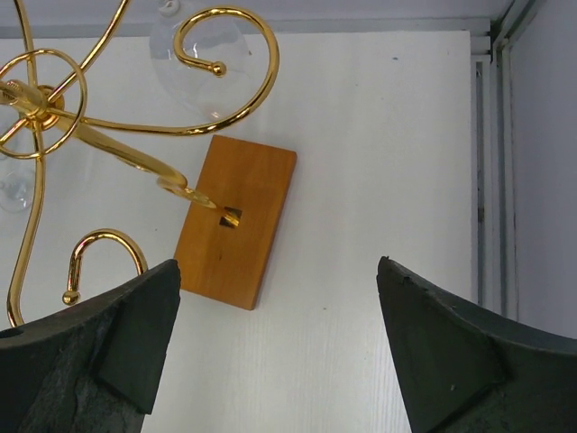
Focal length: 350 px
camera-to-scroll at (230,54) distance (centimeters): 52.8
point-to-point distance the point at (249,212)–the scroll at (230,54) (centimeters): 25.2
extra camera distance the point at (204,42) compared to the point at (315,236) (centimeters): 7.9
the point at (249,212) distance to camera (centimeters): 45.8
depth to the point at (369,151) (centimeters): 47.1
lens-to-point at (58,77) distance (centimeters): 56.4
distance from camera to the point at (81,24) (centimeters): 58.3
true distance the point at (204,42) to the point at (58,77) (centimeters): 24.7
